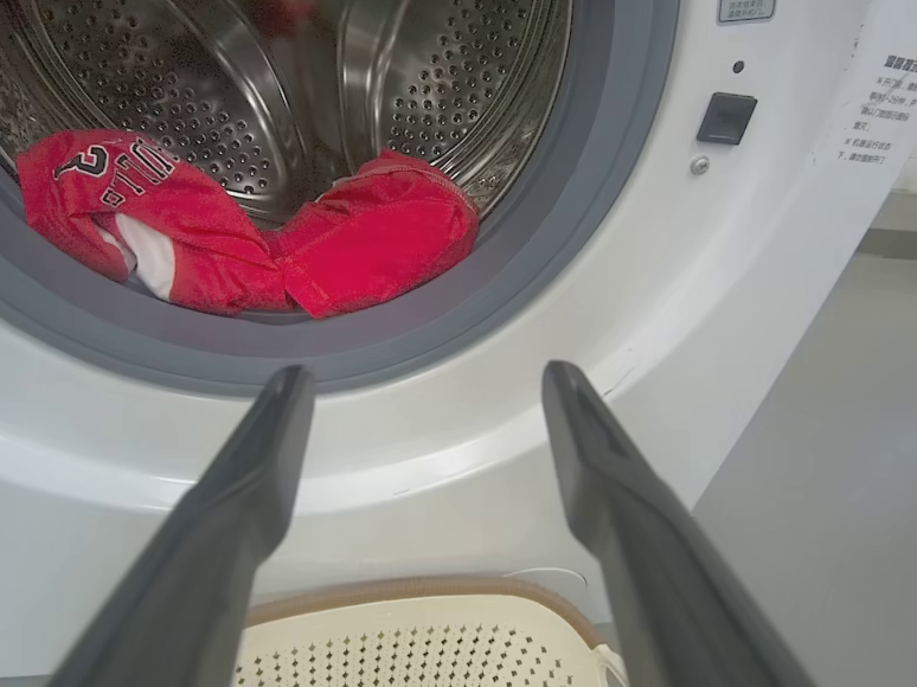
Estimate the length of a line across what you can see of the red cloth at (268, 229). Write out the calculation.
Real size: about 22.1 cm
Edges: (26, 212), (471, 244)
Size in pixels = sqrt((471 - 26)^2 + (244 - 212)^2) = 446 px
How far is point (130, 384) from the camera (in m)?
0.287
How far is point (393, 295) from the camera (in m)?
0.321
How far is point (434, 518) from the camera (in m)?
0.364
